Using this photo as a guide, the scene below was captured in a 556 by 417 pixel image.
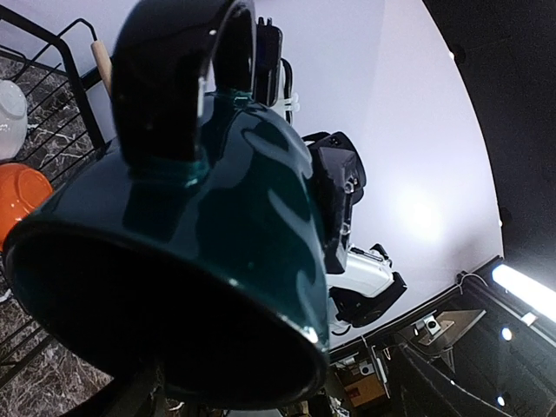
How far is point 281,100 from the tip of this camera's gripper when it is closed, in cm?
15.4

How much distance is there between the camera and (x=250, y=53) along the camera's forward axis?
0.089 m

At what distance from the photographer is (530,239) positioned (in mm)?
1970

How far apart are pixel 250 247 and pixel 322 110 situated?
711mm

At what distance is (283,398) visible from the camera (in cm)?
7.2

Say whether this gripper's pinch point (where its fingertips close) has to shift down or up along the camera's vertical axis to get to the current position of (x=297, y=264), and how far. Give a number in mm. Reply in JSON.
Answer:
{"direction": "up", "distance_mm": 43}

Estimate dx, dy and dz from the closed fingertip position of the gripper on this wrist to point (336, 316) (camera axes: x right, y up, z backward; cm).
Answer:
(11.0, -13.0, -38.8)

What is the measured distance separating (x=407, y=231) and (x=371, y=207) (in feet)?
0.442

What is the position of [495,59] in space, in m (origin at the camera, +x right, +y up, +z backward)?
(1.991, 1.325, -1.880)

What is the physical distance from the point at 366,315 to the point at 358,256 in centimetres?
13.1

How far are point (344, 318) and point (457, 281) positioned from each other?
1.900 feet

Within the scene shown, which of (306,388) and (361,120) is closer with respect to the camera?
(306,388)

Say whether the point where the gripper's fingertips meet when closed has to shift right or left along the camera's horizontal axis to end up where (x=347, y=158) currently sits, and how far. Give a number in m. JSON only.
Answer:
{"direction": "right", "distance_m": 0.036}

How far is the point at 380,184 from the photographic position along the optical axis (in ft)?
2.433

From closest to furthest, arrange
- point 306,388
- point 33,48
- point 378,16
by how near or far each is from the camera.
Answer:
point 306,388, point 33,48, point 378,16

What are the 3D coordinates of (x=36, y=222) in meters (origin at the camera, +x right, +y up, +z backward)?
(-0.045, -0.003, -0.045)

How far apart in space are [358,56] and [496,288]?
726 mm

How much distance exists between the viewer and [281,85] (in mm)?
179

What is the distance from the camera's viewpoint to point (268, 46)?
6.09 inches

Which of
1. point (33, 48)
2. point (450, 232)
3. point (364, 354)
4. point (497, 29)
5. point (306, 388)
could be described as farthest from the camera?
point (497, 29)

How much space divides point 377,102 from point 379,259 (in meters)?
0.460

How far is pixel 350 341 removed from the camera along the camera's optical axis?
2.717ft

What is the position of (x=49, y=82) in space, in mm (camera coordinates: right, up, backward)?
(-450, 258, -451)

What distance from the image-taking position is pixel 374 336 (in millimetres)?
816

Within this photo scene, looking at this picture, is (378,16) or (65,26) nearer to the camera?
(65,26)

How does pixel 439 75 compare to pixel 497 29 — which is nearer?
pixel 439 75

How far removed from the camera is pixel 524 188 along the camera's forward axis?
195.9cm
